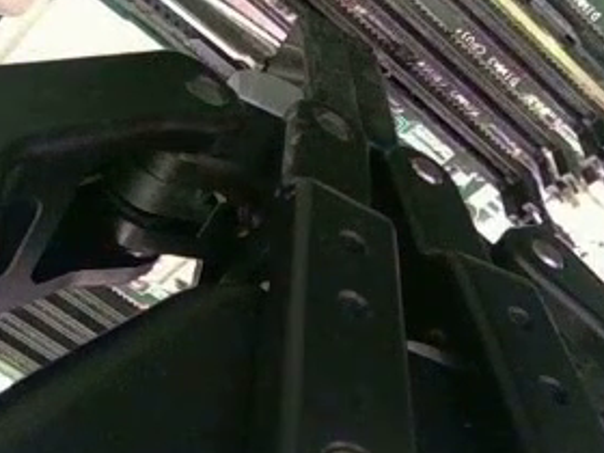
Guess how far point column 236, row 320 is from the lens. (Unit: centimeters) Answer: 8 cm
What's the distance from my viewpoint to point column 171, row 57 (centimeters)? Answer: 11 cm
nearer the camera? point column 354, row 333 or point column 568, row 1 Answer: point column 354, row 333
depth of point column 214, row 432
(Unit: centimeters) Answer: 7 cm
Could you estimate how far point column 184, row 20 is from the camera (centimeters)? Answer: 17 cm
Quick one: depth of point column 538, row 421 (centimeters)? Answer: 8 cm
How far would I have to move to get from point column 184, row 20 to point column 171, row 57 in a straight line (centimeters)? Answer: 5 cm
